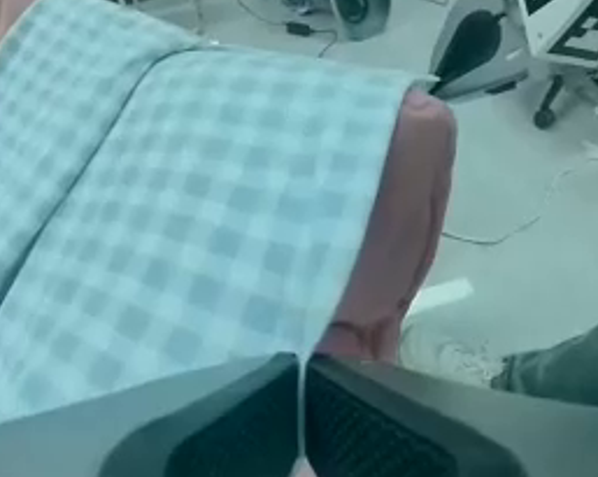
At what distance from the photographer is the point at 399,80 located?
168mm

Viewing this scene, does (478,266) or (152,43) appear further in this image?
(478,266)

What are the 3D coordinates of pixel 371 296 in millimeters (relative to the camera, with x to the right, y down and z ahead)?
(45, 37, 220)

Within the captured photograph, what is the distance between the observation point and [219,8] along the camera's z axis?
1.869 meters

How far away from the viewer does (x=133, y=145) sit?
17.5 centimetres

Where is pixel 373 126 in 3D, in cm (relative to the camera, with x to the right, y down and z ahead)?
(3.4, -5.0, 15.2)

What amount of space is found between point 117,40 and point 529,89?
1.398 metres

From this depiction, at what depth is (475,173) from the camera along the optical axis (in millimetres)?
920

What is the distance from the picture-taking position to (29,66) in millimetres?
209

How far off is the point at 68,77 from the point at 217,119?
0.143 m

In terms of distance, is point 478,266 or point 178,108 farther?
point 478,266

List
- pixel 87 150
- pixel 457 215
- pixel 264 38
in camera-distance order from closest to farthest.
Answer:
1. pixel 87 150
2. pixel 457 215
3. pixel 264 38

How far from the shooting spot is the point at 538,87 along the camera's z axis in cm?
111.0

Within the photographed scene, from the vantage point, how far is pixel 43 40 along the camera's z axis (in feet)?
0.709

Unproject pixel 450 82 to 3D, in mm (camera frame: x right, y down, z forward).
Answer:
(139, -138, 284)

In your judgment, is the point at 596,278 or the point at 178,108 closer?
the point at 178,108

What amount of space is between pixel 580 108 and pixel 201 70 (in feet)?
4.691

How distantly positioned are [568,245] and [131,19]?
0.991m

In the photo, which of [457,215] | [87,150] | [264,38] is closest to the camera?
[87,150]

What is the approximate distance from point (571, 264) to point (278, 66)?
35.09 inches

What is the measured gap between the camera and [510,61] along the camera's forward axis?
22.3 cm

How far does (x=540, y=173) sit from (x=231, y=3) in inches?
78.49

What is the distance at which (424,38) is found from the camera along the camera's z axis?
56.68 inches
